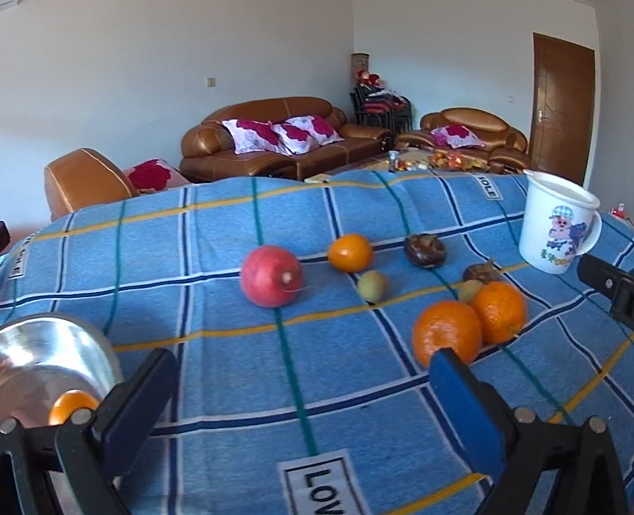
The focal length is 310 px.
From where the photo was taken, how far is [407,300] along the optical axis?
0.246 metres

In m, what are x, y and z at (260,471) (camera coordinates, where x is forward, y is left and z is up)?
(0.125, 0.027, -0.108)

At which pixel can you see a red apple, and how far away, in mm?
(271, 276), 224 mm

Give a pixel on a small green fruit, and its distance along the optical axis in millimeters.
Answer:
(372, 285), 242 millimeters

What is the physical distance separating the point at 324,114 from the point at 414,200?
324.2 centimetres

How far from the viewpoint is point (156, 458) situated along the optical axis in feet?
0.409

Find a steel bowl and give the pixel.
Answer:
(33, 352)

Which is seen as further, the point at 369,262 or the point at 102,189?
the point at 102,189

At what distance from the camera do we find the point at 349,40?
359.7 centimetres

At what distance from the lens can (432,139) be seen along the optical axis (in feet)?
9.682

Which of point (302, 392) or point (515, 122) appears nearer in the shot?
point (302, 392)

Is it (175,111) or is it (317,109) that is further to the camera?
(317,109)

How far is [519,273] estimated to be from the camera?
276 mm

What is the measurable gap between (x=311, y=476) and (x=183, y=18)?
3.005 meters

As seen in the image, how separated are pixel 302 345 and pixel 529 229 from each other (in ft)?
0.922

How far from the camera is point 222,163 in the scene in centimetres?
202.9

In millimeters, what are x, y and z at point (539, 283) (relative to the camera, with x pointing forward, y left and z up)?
(259, -237, -25)

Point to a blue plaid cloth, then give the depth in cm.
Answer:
(222,387), 17.3 cm

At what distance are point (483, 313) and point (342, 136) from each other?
3199 mm

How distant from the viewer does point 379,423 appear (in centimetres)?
15.2

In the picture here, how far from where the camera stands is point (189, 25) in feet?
6.281
